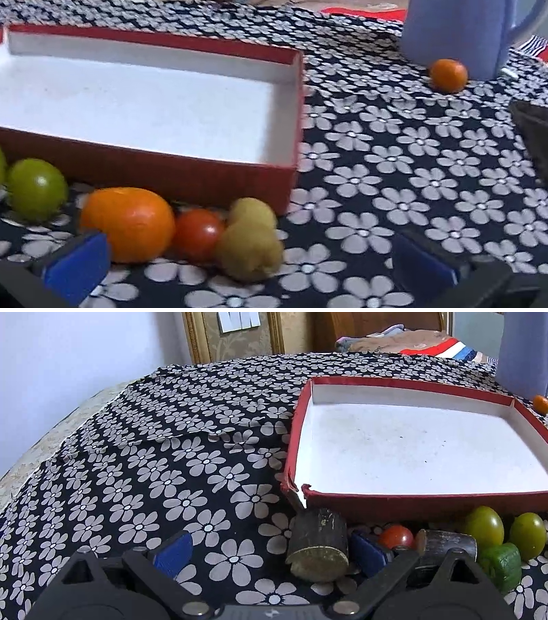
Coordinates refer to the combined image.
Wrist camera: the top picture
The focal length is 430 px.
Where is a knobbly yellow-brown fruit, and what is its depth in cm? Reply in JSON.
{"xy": [249, 238], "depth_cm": 18.4}
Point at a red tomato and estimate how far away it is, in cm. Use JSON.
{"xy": [197, 232], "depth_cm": 19.7}
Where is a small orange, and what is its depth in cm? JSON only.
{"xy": [449, 75], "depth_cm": 43.4}
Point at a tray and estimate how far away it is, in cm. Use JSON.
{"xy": [90, 161], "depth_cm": 23.2}
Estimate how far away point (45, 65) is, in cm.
40.1
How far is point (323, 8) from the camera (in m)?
1.153
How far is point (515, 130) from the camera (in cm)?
36.0
